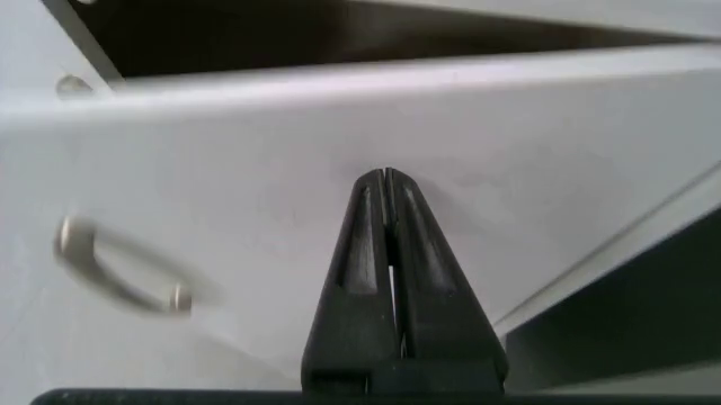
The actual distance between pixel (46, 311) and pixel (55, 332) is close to seventy millimetres.
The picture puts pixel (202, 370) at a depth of eight hundred eighteen millimetres.
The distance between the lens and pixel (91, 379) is eight hundred thirty-four millimetres.
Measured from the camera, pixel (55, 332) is eight hundred ninety-five millimetres away.
